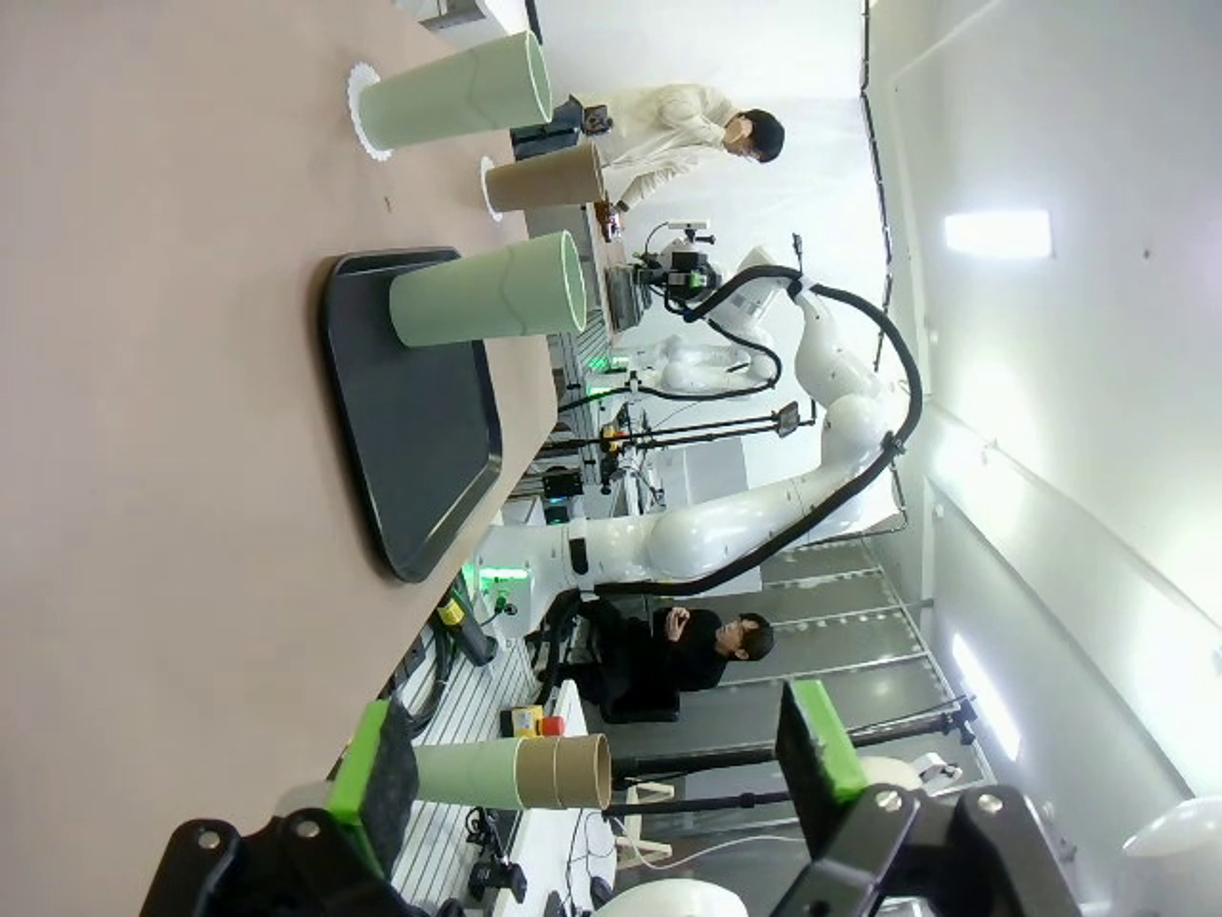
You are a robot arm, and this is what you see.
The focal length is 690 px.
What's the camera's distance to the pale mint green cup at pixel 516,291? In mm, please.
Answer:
The camera is 537 millimeters from the pale mint green cup at pixel 516,291.
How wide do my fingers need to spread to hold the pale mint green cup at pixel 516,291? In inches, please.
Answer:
That'd be about 2.7 inches.
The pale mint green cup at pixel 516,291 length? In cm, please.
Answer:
About 16.8 centimeters.
